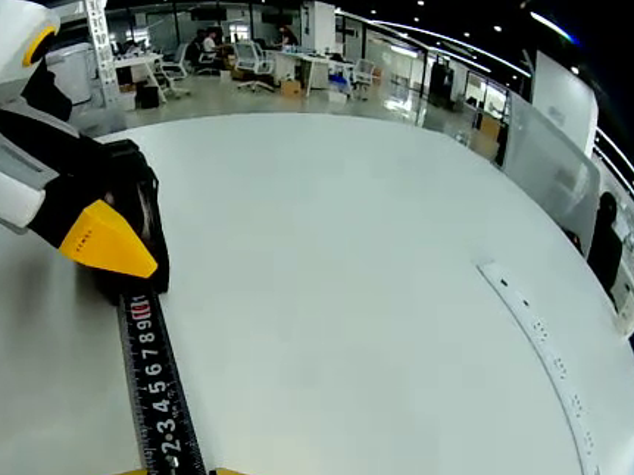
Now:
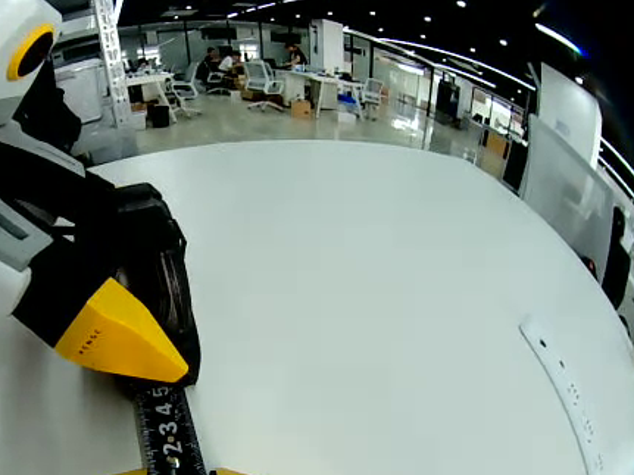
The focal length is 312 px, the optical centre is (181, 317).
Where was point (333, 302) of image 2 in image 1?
[292, 235]
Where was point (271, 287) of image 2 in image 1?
[238, 225]
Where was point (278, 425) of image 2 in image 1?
[241, 324]
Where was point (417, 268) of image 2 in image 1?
[375, 213]
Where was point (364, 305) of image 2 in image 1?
[320, 238]
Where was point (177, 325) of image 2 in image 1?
[149, 238]
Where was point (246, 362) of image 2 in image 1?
[214, 279]
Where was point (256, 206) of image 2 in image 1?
[230, 166]
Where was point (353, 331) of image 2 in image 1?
[309, 257]
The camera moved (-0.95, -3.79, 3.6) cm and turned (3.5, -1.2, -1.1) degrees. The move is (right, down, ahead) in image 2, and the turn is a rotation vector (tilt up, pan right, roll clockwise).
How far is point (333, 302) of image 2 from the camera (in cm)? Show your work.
In image 1: (292, 235)
Lens distortion: too large to triangulate
Estimated depth ~ 19.3 cm
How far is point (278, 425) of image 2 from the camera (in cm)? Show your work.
In image 1: (241, 324)
Lens distortion: too large to triangulate
Estimated depth ~ 14.2 cm
